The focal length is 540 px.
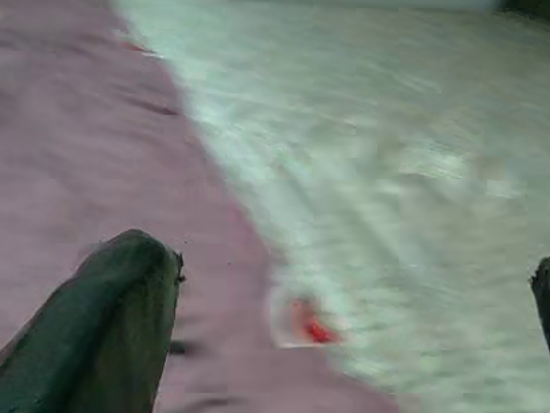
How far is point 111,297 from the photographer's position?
7.4 cm

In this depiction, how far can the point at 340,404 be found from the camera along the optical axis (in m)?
0.278

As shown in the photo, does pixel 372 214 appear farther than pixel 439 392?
Yes

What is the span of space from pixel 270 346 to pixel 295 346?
0.063ft

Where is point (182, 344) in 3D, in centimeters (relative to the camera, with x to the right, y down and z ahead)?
(-4.4, 6.7, 26.5)

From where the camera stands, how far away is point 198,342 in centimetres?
26.9

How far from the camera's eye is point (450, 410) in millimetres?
281

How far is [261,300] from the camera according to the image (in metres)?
0.312

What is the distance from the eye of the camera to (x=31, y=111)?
522 mm

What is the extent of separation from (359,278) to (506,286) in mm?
111

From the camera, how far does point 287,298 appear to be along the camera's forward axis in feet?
1.147

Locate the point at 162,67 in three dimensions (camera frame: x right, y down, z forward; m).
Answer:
(-0.152, -0.189, 0.773)

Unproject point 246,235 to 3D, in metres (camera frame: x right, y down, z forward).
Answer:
(-0.018, 0.020, 0.360)

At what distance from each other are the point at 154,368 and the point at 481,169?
557mm

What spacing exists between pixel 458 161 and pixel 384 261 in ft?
0.806

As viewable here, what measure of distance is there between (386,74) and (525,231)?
0.491 meters

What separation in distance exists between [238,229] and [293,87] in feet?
1.439

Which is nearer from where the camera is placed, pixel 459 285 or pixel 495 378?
pixel 495 378

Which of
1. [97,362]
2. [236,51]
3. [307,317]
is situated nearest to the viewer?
[97,362]

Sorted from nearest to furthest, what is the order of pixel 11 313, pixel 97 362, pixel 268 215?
1. pixel 97 362
2. pixel 11 313
3. pixel 268 215

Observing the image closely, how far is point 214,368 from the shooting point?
0.260 m

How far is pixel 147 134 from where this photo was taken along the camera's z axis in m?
0.492

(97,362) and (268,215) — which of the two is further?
(268,215)
